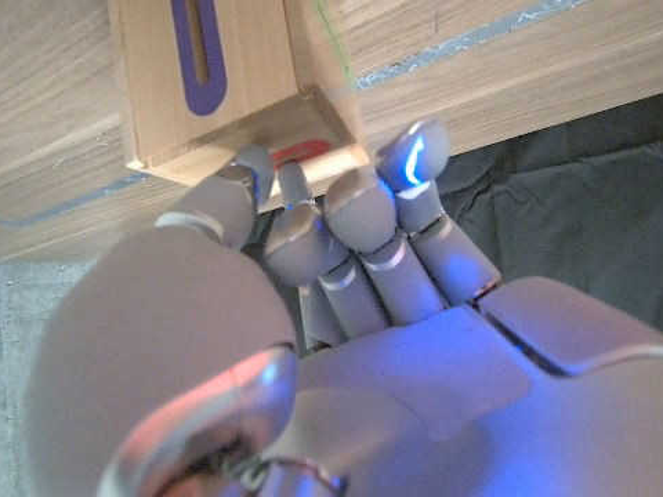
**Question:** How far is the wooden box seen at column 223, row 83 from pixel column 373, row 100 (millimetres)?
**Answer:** Estimated: 212mm.

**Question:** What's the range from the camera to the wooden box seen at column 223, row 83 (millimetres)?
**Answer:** Roughly 113mm from the viewpoint.

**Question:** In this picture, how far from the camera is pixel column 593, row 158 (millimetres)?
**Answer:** Close to 455mm.

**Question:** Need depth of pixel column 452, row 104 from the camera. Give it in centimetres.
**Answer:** Pixel column 452, row 104 sits about 33cm away.

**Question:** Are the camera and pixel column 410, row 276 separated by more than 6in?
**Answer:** No

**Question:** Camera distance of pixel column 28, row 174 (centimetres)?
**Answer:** Pixel column 28, row 174 sits about 30cm away.

